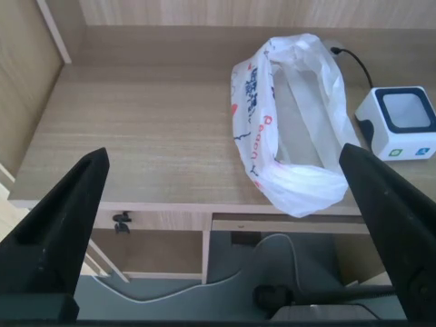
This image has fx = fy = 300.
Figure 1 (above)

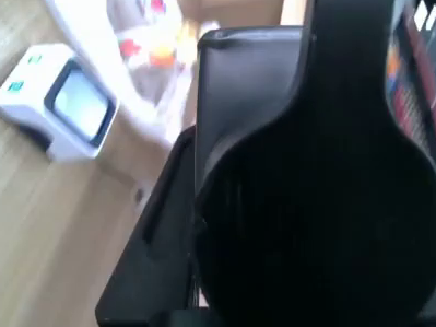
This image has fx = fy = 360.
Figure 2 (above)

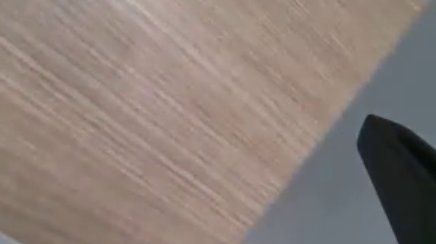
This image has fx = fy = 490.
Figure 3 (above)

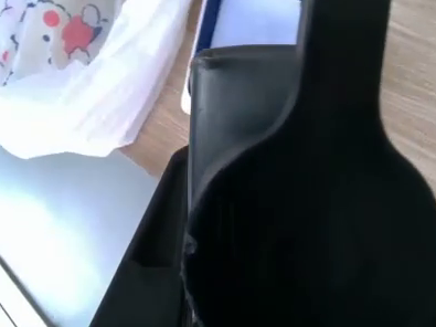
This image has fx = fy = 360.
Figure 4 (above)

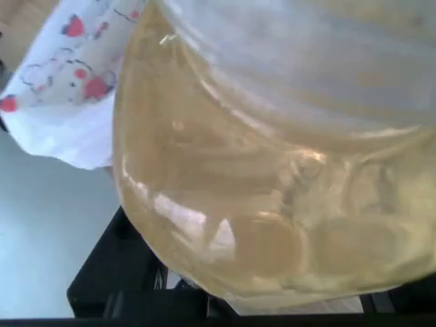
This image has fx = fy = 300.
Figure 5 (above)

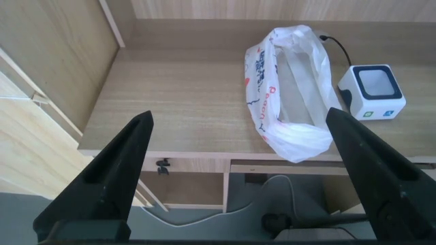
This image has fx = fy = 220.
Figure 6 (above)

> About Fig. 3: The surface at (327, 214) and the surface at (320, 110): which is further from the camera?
That would be the surface at (327, 214).
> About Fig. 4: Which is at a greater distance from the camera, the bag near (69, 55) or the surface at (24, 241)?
The surface at (24, 241) is further.
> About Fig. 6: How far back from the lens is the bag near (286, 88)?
Roughly 21.0 in from the viewpoint.
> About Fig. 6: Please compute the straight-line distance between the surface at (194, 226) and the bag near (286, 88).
They're about 29.8 in apart.
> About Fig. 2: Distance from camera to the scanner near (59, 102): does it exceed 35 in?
No.
